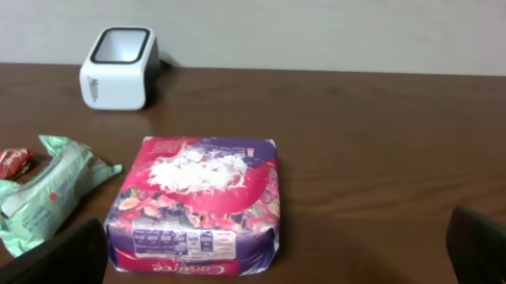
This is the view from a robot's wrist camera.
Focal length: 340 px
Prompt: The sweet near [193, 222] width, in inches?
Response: 5.0 inches

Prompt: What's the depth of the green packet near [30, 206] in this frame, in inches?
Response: 10.6 inches

